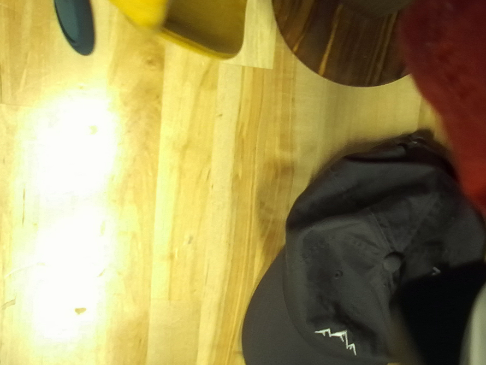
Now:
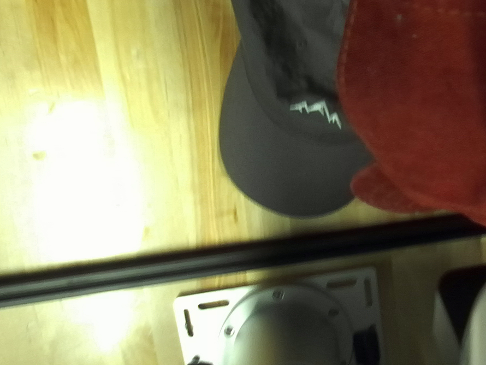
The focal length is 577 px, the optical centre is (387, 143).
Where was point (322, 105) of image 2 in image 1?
[344, 333]
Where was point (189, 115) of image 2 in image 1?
[222, 298]
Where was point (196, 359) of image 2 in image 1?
out of view
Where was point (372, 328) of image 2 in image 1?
out of view
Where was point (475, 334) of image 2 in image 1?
on the gripper
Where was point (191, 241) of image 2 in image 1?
out of view
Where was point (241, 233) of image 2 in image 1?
out of view
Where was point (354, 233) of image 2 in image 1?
out of view
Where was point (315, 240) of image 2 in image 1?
out of view
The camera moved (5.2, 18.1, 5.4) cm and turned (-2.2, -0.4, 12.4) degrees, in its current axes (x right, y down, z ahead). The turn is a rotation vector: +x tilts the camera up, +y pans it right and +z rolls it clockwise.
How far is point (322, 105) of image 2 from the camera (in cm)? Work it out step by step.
Same point in image 1: (344, 333)
Lens distortion: small
Without the rotation = (344, 333) rotated by (2.2, 0.4, -12.4) degrees = (387, 313)
Disparity in y = 313 − 105 = 208 px
Pixels from centre = 313 − 143 = 170 px
Depth = (focal length × move down − pixels from centre × move ahead) / disparity = (577 × 18.1 − 170 × 5.4) / 208 = (10443.7 − 918) / 208 = 9525.7 / 208 = 45.8 cm
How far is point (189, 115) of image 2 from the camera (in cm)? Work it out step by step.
Same point in image 1: (222, 298)
Lens distortion: small
Without the rotation = (222, 298) rotated by (2.2, 0.4, -12.4) degrees = (262, 305)
Disparity in y = 305 − 115 = 190 px
Pixels from centre = 305 − 143 = 162 px
Depth = (focal length × move down − pixels from centre × move ahead) / disparity = (577 × 18.1 − 162 × 5.4) / 190 = (10443.7 − 874.8) / 190 = 9568.9 / 190 = 50.4 cm
